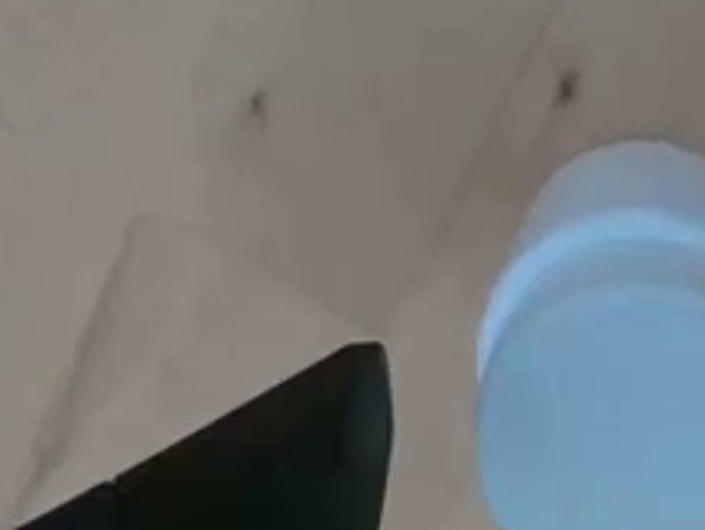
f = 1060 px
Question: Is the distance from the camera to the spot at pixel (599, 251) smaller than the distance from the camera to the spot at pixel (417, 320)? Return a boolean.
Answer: True

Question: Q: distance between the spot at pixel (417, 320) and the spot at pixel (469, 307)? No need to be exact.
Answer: Approximately 1 centimetre

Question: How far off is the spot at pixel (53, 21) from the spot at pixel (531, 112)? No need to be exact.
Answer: Approximately 8 centimetres

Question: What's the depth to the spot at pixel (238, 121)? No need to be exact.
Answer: Approximately 19 centimetres

